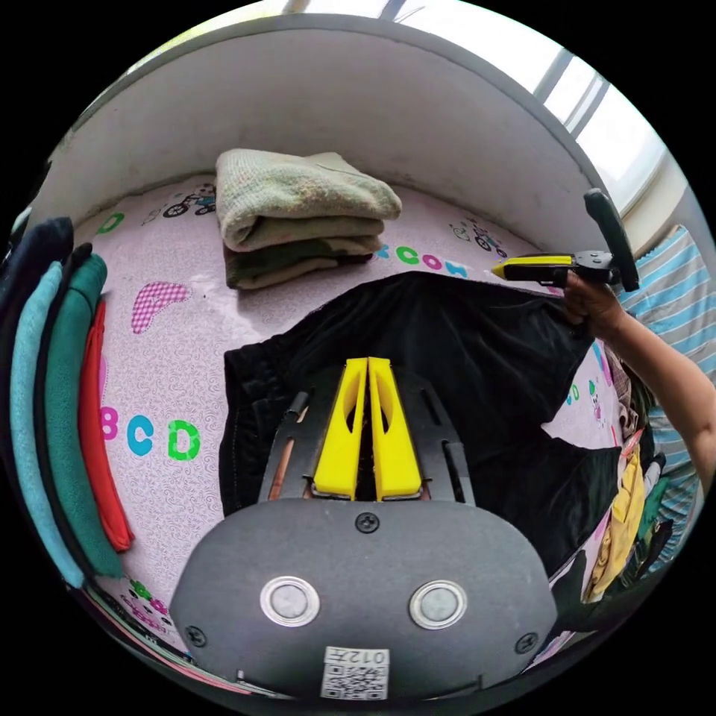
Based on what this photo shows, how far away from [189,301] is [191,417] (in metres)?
0.171

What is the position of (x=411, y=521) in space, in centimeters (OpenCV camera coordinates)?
(1.3, 4.3, 4.6)

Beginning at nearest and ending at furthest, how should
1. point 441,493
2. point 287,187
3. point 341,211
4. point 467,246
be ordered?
1. point 441,493
2. point 287,187
3. point 341,211
4. point 467,246

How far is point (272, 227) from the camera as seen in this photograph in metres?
0.208

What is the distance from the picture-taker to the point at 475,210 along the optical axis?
0.612 metres

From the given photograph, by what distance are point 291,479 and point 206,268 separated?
0.363 meters

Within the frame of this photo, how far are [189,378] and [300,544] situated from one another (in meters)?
0.260

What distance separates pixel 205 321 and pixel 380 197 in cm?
29.4

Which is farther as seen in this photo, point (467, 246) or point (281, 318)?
point (467, 246)

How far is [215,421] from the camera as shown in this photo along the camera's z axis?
200mm

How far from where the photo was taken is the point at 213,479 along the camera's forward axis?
0.576 ft

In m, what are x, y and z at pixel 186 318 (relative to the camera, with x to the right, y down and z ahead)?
(-0.247, -0.062, 0.232)

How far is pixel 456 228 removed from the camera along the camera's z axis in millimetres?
502

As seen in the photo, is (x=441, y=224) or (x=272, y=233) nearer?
(x=272, y=233)

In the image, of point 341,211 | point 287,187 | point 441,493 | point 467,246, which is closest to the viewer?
point 441,493

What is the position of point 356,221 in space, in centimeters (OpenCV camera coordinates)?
(-0.8, -19.8, 25.5)

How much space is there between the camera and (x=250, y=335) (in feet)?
0.812

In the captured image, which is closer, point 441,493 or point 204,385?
point 441,493

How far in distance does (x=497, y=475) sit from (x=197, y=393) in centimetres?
40.8

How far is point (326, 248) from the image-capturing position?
26.8cm

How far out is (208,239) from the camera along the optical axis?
0.947 ft

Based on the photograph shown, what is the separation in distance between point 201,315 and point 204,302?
0.022 meters

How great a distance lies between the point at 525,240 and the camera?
71.4 cm
